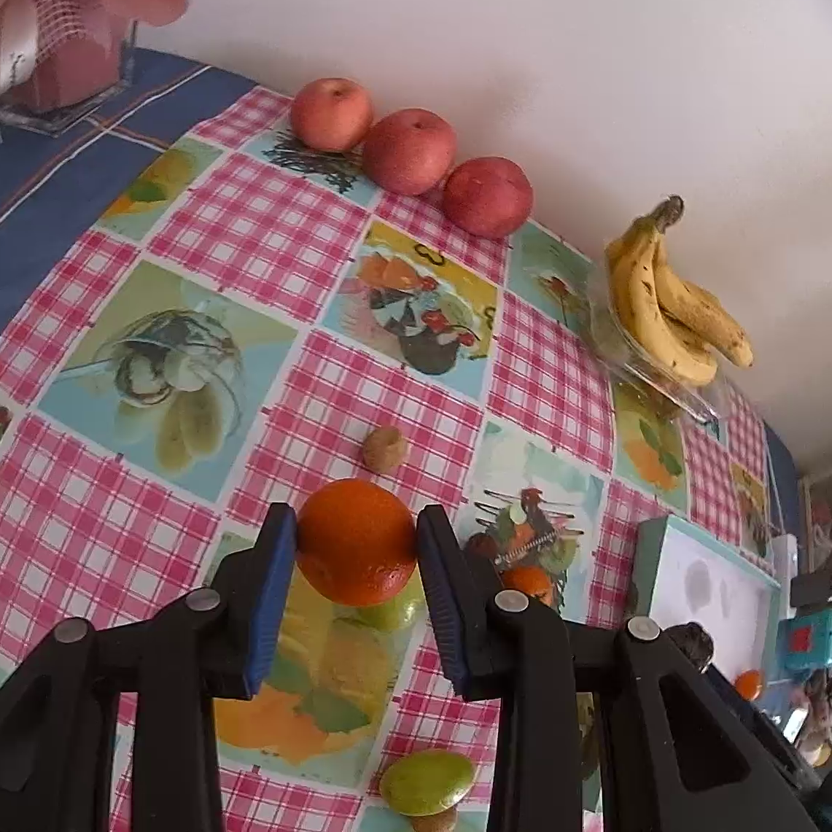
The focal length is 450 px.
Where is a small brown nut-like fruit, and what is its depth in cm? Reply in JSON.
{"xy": [384, 448], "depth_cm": 23.5}
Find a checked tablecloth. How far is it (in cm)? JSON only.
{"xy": [67, 526], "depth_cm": 18.3}
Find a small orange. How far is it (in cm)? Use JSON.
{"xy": [356, 541], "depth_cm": 11.3}
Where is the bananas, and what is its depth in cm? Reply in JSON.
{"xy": [672, 300], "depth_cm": 31.0}
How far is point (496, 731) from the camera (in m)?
0.204
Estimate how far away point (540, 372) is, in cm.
31.7
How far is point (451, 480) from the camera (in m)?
0.262
